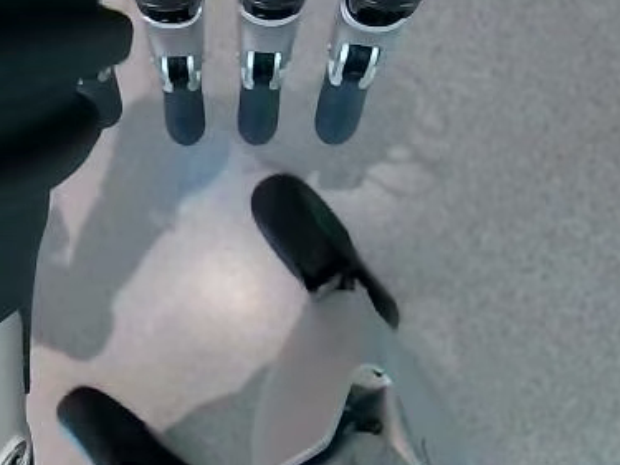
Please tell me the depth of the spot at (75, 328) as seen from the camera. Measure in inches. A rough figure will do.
It's 22 inches away.

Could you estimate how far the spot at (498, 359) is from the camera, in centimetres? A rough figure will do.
55 centimetres.

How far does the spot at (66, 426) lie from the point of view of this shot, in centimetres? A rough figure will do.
Depth: 55 centimetres.

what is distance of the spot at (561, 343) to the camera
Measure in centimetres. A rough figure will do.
Around 55 centimetres.

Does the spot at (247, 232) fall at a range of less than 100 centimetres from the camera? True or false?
True.

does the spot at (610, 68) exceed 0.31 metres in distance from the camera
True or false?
True.

